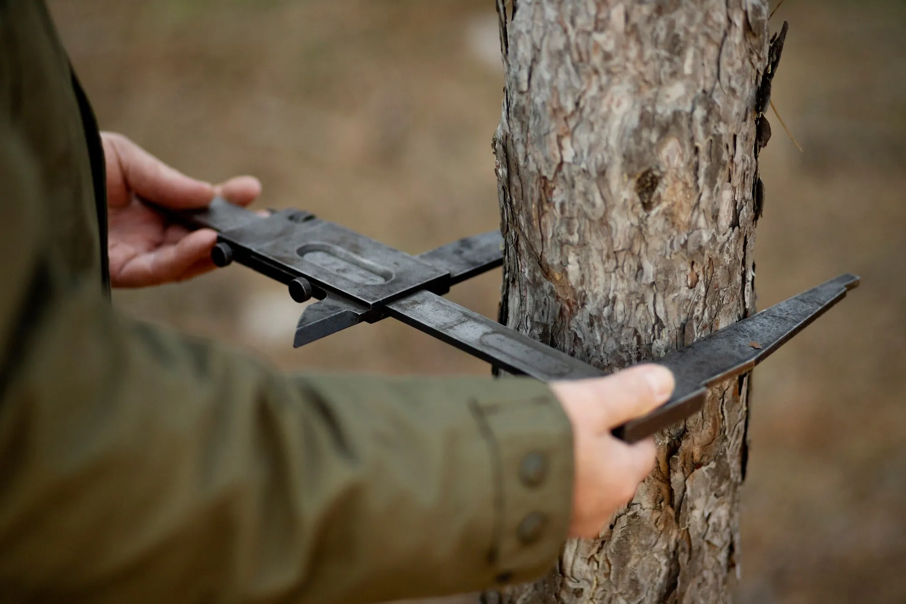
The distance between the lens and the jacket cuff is 22.5 inches.
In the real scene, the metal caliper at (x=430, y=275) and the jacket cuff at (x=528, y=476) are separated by 9.2 inches, point to point.
